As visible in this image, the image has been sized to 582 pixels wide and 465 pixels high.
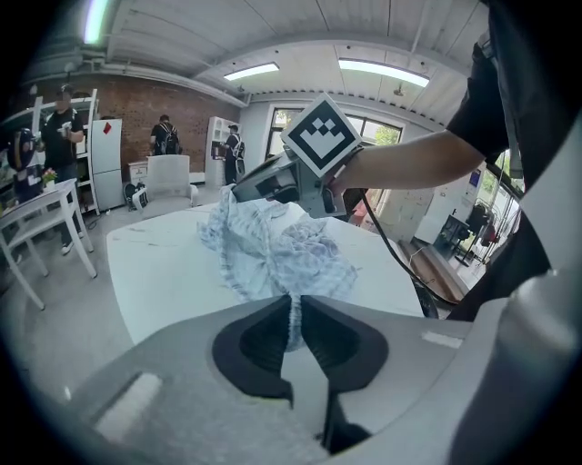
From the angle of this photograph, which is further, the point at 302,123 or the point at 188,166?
the point at 188,166

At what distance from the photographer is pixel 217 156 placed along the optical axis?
10.785 ft

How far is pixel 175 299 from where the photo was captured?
0.481 ft

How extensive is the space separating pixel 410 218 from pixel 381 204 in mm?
715

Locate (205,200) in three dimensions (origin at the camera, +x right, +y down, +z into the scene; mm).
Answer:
(-1808, -566, 2520)

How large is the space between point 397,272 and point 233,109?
517.7 centimetres

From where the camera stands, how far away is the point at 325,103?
0.104 metres

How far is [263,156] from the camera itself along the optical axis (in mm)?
3912

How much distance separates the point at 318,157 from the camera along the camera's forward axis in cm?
13.2

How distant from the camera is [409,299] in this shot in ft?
0.786

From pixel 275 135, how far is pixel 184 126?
8.318 ft

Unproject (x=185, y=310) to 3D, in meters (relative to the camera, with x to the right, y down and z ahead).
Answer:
(-0.145, 0.112, 0.140)

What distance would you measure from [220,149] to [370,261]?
4.345 meters

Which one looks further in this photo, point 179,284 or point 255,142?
point 255,142

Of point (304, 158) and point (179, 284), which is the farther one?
point (179, 284)

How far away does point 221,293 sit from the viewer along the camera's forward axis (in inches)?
7.17

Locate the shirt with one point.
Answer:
(273,245)

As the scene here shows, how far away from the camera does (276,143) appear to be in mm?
3795
